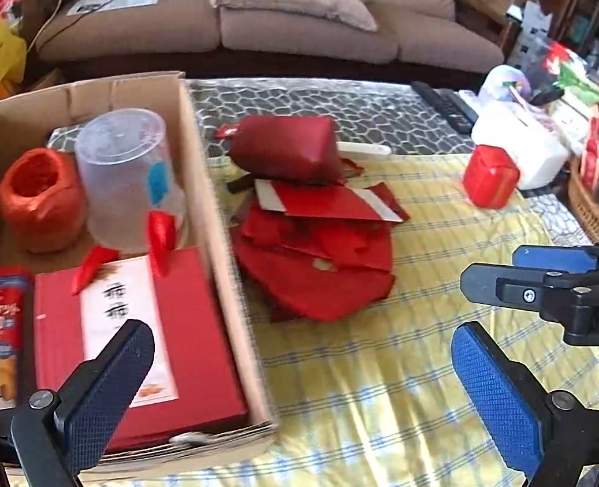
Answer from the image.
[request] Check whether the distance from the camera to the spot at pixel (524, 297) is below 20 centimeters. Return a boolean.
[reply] True
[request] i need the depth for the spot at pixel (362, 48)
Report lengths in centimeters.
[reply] 105.6
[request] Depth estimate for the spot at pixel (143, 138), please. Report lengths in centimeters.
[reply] 28.6
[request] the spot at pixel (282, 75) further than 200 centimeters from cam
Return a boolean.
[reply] False
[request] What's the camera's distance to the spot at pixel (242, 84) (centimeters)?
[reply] 61.1
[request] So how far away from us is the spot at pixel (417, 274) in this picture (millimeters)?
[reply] 397
